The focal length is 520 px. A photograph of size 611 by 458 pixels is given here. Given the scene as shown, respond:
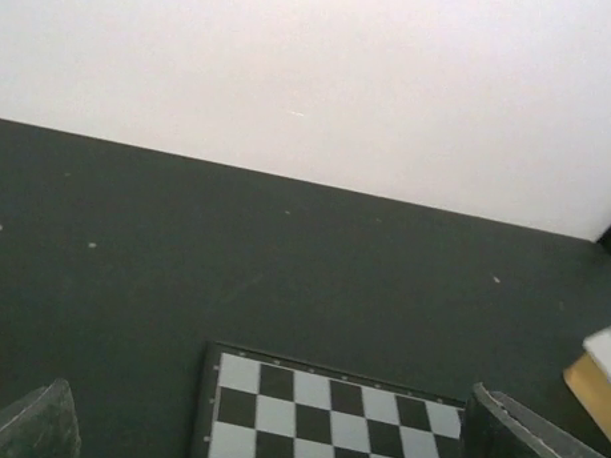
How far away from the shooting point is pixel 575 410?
569mm

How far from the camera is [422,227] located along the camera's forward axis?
75.5 centimetres

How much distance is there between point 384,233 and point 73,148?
0.403 meters

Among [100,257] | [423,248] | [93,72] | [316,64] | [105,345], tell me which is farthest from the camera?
[423,248]

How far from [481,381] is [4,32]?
0.637m

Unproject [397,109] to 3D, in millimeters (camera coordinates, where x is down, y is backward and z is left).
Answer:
(-161, -720, -123)

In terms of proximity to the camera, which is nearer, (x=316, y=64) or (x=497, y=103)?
(x=316, y=64)

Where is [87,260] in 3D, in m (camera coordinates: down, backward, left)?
(0.029, -0.476, 0.205)

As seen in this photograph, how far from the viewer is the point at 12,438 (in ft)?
0.228

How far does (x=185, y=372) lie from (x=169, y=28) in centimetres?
38.9

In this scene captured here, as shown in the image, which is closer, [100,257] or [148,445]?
[148,445]

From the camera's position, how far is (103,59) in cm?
59.7

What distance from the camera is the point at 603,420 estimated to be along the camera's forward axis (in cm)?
56.1

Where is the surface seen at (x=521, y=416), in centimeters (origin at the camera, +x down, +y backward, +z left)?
(2.8, -8.0, -3.2)

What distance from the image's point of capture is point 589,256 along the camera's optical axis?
0.882 metres

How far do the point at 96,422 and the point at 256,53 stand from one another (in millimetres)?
451

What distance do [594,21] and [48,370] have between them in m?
0.742

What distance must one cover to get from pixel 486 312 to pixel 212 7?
48.2 centimetres

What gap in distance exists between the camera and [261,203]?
25.69 inches

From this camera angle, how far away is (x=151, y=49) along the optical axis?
601 mm

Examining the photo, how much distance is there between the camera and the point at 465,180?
32.64 inches

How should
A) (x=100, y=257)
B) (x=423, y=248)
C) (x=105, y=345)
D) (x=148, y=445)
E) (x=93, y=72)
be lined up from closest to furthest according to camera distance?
(x=148, y=445) < (x=105, y=345) < (x=100, y=257) < (x=93, y=72) < (x=423, y=248)
